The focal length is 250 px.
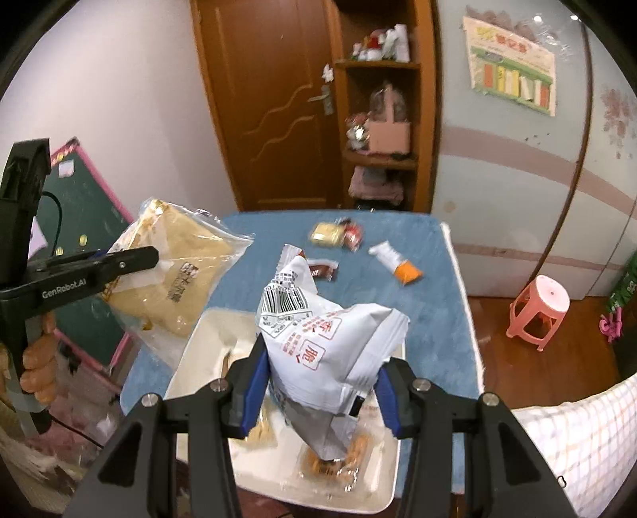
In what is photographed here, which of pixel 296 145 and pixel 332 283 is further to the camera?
pixel 296 145

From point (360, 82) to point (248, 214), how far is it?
1.037 m

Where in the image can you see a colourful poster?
(509,64)

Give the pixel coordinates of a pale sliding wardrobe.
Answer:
(517,151)

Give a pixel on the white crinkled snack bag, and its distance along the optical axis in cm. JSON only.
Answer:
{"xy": [334, 342], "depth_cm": 9.6}

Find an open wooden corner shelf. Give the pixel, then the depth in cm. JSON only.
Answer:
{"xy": [382, 159], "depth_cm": 90.5}

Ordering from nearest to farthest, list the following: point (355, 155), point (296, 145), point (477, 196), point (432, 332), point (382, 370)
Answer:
point (382, 370) → point (432, 332) → point (477, 196) → point (355, 155) → point (296, 145)

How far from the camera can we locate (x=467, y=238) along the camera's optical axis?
96.4 cm

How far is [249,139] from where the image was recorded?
1.435 meters

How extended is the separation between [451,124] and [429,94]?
139 millimetres

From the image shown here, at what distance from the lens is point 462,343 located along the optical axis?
0.366 m

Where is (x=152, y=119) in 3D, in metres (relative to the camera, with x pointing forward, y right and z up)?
(0.853, -0.869, 0.810)

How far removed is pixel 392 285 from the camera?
1.581ft

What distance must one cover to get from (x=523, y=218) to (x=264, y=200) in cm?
171.3

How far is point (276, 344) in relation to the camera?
10.3 centimetres

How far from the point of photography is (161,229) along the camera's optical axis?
0.176 m

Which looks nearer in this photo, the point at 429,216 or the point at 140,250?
the point at 140,250

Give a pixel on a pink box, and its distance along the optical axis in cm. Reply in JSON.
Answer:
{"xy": [388, 135], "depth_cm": 86.3}

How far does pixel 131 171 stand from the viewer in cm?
82.8

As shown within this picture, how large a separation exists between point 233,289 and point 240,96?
140.3cm

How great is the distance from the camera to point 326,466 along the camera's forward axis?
9.28 inches

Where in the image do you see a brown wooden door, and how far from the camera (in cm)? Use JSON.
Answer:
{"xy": [270, 107], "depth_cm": 125.0}

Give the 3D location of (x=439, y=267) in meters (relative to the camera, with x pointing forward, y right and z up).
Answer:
(0.500, 0.271, 0.016)
